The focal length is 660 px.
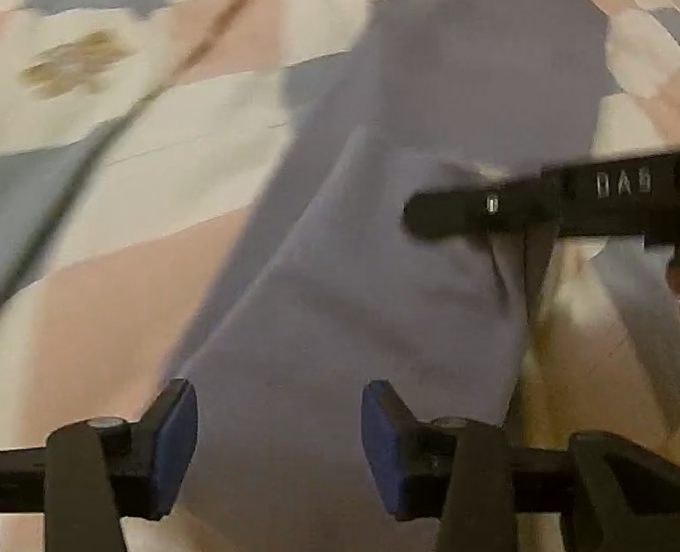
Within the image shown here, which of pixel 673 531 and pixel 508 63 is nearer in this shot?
pixel 673 531

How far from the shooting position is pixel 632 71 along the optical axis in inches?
24.73

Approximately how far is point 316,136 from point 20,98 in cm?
18.3

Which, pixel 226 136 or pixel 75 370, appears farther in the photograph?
pixel 226 136

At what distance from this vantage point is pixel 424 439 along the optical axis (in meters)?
0.106

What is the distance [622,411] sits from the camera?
0.344 metres

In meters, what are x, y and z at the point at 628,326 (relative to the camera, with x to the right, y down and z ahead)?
(0.180, 0.033, 0.384)

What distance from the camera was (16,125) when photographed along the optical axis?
13.77 inches

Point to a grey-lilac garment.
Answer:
[411, 132]

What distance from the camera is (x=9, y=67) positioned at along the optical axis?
36.7 centimetres

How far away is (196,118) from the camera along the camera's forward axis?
399mm

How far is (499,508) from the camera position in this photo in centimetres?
7.9

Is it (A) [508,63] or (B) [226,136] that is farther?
(A) [508,63]

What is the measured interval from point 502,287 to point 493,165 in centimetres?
17.5

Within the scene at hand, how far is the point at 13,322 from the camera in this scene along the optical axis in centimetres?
28.2

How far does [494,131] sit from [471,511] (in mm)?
412

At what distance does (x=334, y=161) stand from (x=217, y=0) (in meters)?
0.216

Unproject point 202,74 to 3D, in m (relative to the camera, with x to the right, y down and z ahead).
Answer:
(-0.094, -0.139, 0.435)
